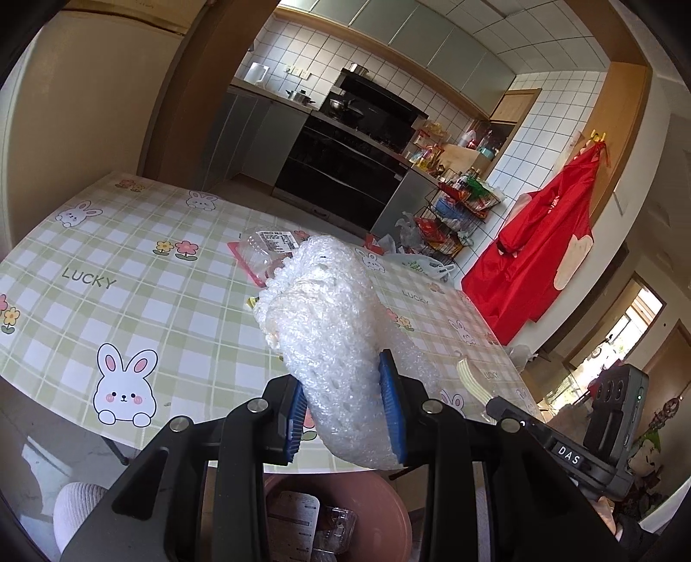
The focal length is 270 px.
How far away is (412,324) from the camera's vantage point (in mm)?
567

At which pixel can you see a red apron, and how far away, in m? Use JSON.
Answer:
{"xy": [539, 241], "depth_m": 0.825}

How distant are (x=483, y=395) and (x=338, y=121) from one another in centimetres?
212.2

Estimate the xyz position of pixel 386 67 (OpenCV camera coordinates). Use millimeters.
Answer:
(421, -2138, 1907)

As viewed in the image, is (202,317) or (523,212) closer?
(202,317)

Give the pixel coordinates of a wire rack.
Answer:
(457,215)

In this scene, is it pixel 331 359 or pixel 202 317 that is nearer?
pixel 331 359

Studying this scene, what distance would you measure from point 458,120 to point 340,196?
1.580 meters

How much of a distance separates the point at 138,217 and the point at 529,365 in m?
3.629

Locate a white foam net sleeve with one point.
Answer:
[328, 320]

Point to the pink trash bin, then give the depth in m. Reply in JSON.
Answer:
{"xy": [388, 496], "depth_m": 0.336}

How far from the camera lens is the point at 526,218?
3.003 ft

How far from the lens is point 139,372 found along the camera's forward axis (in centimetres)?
20.6

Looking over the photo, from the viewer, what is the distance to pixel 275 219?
0.637 metres

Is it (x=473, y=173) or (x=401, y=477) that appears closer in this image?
(x=401, y=477)

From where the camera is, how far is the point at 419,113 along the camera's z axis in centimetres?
205.5

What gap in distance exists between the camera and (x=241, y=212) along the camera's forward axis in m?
0.580

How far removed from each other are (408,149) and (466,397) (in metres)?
2.467

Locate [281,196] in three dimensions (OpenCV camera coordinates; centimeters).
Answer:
(-51.9, -76.5, 210.8)

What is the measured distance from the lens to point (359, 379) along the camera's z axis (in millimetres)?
92

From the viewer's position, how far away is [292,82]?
1979 mm
